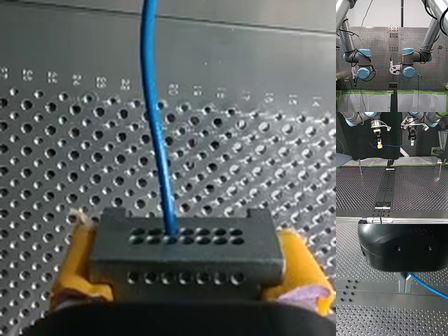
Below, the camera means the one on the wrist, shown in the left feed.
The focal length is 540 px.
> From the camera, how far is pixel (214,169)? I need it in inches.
~18.5in.
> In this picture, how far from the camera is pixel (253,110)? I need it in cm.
~45.1cm.
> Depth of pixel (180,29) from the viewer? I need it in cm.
~43.0cm.
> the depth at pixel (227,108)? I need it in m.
~0.450m.
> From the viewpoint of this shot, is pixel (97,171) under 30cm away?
No.
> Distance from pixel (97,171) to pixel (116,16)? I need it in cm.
~13.1cm.
